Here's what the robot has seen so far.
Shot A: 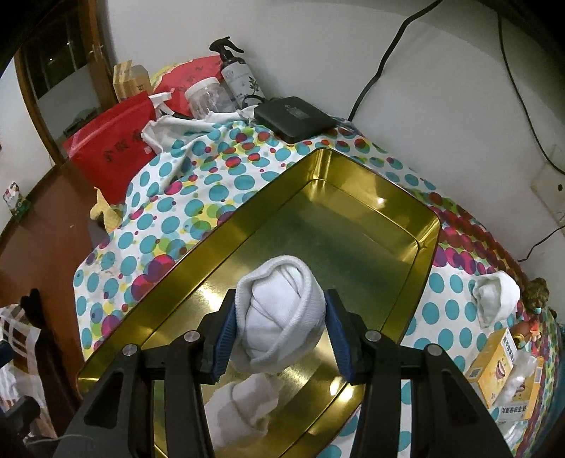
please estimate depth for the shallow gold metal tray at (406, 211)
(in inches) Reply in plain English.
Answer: That's 8.1 inches.
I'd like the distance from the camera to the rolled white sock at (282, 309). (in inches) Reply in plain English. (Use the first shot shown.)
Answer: About 3.8 inches from the camera.
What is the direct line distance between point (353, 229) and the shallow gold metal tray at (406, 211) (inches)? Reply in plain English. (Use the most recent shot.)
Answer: 2.5 inches or so.
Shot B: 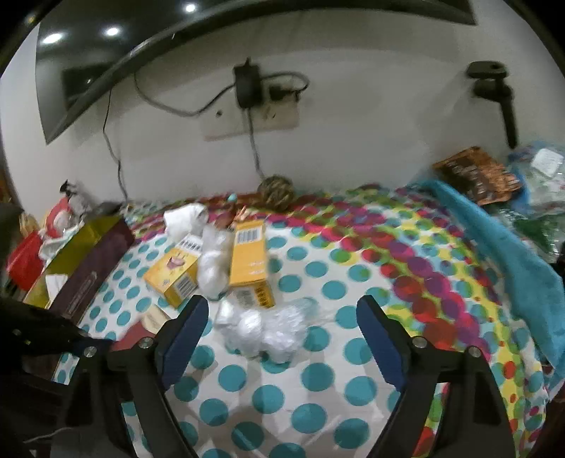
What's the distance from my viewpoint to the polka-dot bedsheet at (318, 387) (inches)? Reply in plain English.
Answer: It's roughly 5.2 inches from the lens.
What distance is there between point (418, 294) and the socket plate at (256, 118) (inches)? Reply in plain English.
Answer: Around 13.2 inches, point to point.
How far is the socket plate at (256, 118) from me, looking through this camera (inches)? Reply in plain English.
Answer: The camera is 12.4 inches from the socket plate at (256, 118).
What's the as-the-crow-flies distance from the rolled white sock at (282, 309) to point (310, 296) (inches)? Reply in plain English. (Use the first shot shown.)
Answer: I'd say 0.6 inches.
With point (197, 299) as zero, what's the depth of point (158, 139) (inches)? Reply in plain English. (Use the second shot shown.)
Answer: The gap is 10.0 inches.
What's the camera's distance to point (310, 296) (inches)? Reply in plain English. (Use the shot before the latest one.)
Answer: Roughly 3.8 inches from the viewpoint.
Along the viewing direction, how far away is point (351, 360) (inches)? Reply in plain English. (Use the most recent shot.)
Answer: It's roughly 5.7 inches from the lens.
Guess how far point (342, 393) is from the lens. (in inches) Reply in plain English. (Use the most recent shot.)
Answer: Point (342, 393) sits about 4.9 inches away.
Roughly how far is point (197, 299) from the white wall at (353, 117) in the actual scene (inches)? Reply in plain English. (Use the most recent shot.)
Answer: It's about 13.0 inches.
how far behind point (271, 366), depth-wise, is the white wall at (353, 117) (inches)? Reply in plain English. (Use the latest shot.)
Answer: The white wall at (353, 117) is farther by 5.5 inches.
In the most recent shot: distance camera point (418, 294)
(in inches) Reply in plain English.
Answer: 7.0 inches or so.
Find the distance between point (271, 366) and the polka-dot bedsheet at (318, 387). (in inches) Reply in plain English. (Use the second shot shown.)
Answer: Somewhere around 1.6 inches.
